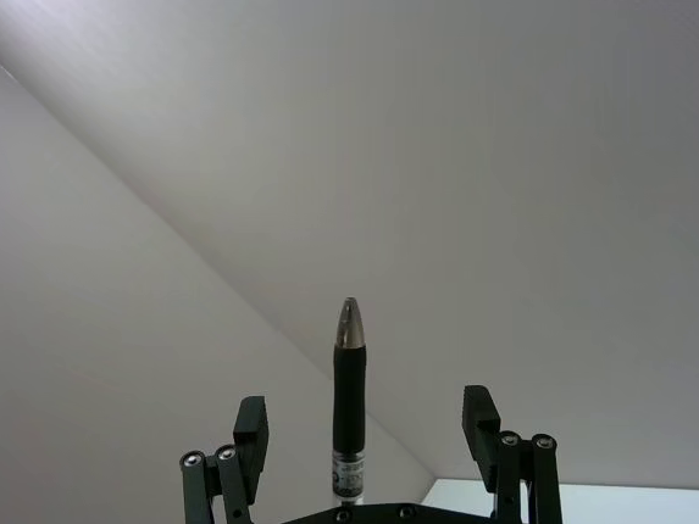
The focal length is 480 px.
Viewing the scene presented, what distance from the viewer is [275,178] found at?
0.480 meters

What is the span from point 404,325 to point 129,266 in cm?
54.0

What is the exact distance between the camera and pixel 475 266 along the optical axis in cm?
36.6

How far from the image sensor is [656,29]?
190 millimetres

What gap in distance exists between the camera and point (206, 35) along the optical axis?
391 mm

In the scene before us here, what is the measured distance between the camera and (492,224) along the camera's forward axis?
0.325 meters

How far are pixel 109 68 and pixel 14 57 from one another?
0.371 meters

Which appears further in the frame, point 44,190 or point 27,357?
point 44,190

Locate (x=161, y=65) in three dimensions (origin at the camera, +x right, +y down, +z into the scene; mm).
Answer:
(-187, -197, 479)

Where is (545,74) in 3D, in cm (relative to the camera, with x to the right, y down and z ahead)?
(9.5, -9.1, 23.1)

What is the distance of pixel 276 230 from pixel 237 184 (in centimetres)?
6.9

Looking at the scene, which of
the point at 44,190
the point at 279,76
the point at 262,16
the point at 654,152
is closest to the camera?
the point at 654,152

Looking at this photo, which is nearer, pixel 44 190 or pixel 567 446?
pixel 567 446

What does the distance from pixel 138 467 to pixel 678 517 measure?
0.680 metres

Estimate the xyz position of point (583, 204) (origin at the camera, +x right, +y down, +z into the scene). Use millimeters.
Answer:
(132, -33, 267)

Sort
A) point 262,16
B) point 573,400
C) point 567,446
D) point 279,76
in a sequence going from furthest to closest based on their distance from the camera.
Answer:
point 567,446 → point 573,400 → point 279,76 → point 262,16

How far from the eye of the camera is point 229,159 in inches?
20.32

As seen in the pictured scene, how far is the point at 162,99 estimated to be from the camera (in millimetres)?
528

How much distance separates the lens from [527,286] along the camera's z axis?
1.128ft

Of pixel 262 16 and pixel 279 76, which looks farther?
pixel 279 76

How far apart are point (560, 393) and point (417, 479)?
0.503 metres

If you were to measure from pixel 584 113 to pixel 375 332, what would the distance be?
1.262 feet

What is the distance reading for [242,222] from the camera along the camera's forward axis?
617mm
